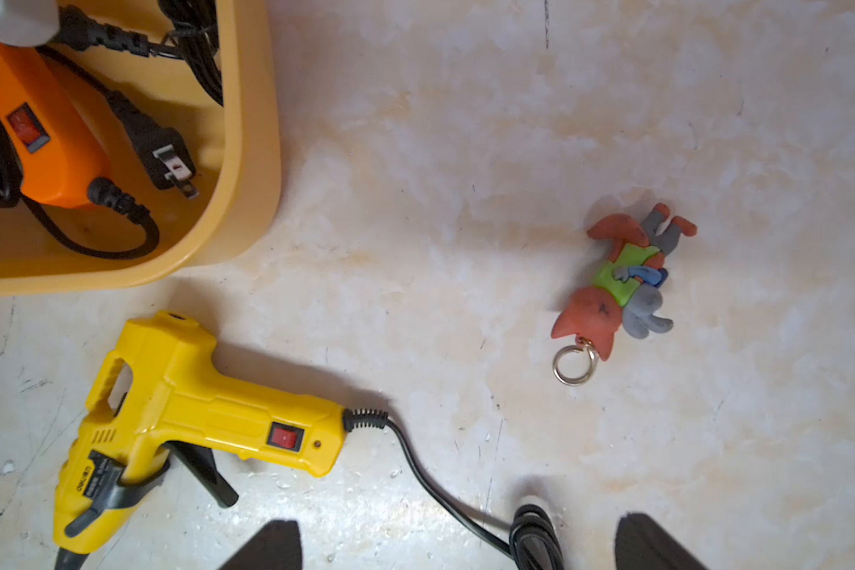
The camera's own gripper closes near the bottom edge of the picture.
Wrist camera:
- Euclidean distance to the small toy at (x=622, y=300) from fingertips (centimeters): 13.9
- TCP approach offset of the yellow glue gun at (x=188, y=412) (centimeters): 8.4
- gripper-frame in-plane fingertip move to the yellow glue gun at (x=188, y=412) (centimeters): 12.5 to the left / 2.8 down
